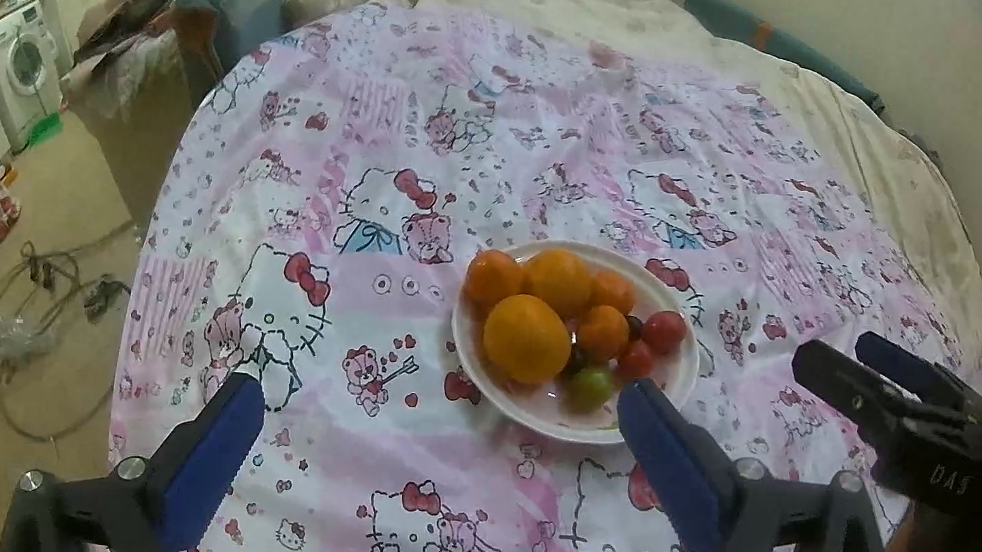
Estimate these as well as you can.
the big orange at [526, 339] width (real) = 6 centimetres
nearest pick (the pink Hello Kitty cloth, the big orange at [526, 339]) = the pink Hello Kitty cloth
